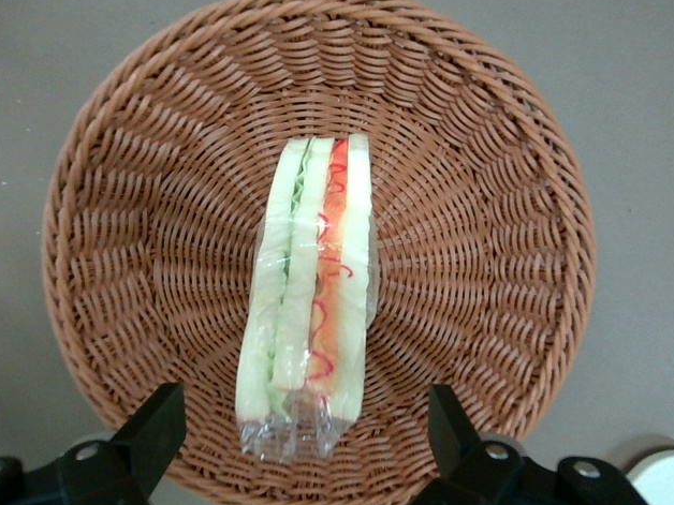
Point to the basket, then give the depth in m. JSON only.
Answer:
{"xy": [477, 210], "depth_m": 0.254}

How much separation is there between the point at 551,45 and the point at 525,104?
0.079 m

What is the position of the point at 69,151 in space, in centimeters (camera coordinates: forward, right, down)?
(21.2, -13.6, -5.1)

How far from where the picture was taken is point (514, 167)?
22.5cm

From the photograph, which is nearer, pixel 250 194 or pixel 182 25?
pixel 182 25

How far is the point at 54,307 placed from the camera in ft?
0.748

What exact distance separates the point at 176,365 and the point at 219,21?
20.3cm

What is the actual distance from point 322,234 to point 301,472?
0.532ft

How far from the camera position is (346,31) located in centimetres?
20.8

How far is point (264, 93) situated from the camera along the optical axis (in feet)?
0.806

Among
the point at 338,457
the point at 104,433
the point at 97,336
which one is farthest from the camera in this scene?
the point at 104,433

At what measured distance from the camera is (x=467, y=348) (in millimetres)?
268

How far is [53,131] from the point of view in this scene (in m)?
0.261

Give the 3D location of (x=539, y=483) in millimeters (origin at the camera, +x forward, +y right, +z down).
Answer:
(98, 49, 56)

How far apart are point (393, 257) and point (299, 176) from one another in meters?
0.083

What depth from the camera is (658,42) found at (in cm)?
25.0

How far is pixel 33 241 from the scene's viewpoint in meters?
0.273

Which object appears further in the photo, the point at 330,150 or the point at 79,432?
the point at 79,432
